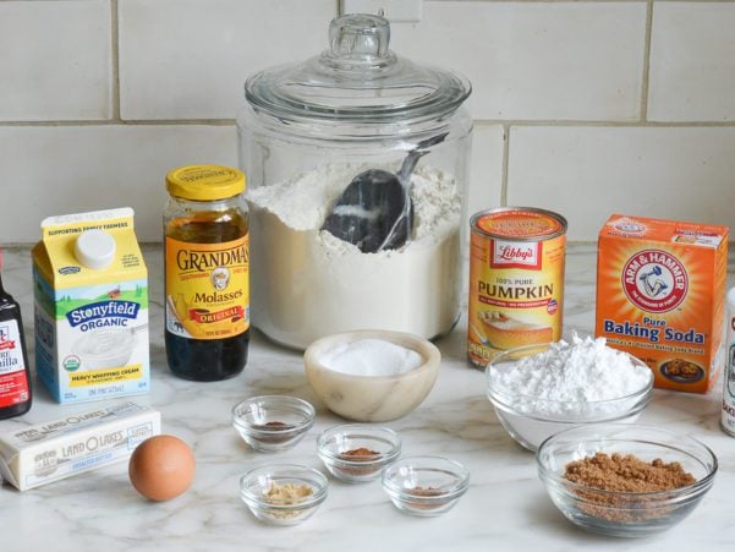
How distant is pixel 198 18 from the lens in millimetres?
1638

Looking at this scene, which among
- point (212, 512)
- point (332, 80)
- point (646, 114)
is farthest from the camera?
point (646, 114)

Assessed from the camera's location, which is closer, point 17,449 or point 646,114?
point 17,449

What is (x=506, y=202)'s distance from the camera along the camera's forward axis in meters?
1.74

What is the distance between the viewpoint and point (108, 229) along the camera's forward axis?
1344mm

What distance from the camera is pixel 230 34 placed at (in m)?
1.65

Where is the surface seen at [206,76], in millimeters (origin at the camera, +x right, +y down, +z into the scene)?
(-201, -248, 1662)

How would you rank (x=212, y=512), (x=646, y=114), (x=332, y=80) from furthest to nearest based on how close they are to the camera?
(x=646, y=114) → (x=332, y=80) → (x=212, y=512)

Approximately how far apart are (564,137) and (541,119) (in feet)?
0.13

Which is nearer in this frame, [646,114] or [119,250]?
[119,250]

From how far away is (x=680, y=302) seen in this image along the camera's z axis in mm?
1358

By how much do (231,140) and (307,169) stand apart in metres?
0.27

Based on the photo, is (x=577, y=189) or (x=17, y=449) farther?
(x=577, y=189)

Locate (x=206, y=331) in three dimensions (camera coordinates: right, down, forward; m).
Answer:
(-0.17, 0.06, 1.37)

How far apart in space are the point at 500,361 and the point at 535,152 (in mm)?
462

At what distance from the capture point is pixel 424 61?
1666mm

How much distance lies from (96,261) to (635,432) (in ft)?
1.78

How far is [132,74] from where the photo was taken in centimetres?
166

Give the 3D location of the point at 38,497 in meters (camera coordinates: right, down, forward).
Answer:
(-0.29, 0.19, 1.17)

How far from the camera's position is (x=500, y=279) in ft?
4.54

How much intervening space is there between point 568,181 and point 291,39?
1.32 ft

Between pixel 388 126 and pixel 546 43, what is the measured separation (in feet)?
1.16

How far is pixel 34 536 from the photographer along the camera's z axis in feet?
3.62
